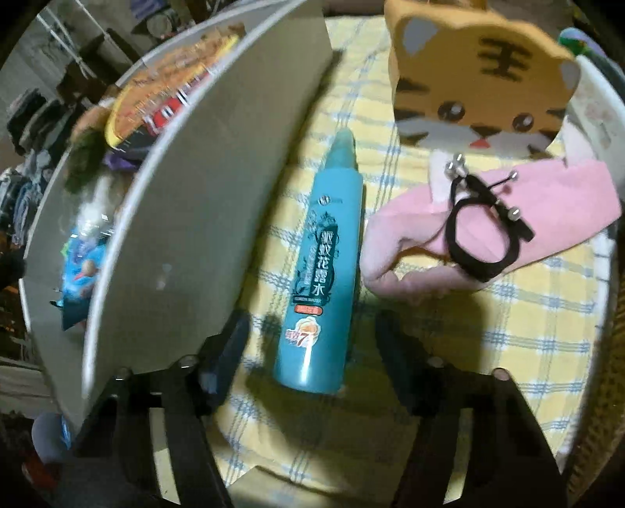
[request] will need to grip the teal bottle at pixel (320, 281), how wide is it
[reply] 3.3 cm
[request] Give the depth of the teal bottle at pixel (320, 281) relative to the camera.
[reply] 12.1 cm
